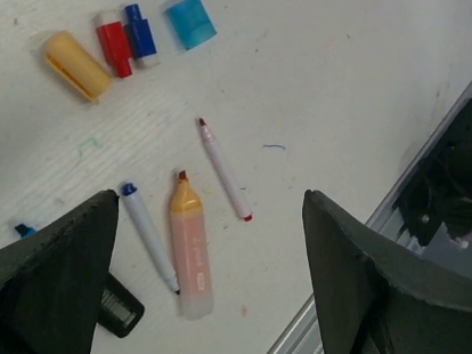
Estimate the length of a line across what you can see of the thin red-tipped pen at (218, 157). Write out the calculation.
True size: about 9.0 cm
Edge pixels: (198, 117), (249, 221)
Size in pixels = sqrt((249 - 198)^2 + (221 - 117)^2) = 116 px
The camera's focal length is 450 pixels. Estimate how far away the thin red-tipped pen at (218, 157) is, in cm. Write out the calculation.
Depth = focal length * true size / size in pixels = 450 * 9.0 / 116 = 34.9 cm
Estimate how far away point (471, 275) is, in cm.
55.6
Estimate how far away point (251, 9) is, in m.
0.346
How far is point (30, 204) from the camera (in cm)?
25.1
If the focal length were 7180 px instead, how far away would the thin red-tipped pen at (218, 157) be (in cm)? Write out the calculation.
Depth = focal length * true size / size in pixels = 7180 * 9.0 / 116 = 557.1 cm
